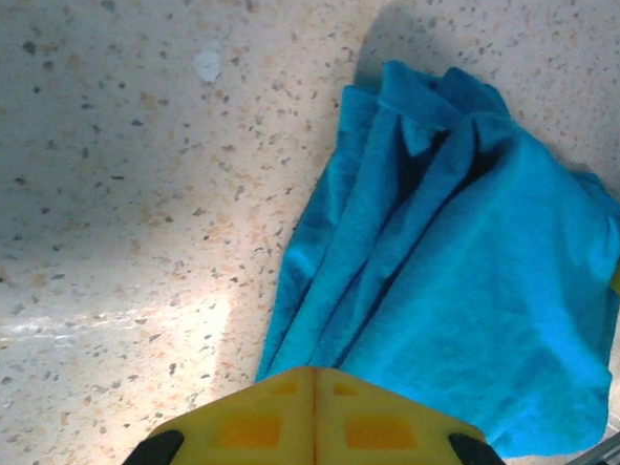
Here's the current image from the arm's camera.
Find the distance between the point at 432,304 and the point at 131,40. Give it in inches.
4.6 in

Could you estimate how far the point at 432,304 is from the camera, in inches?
5.4 in

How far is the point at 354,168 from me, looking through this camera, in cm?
13.1 cm

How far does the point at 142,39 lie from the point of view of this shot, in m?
0.100 m

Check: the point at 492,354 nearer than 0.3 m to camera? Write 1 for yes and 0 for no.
1

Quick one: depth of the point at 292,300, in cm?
14.2 cm

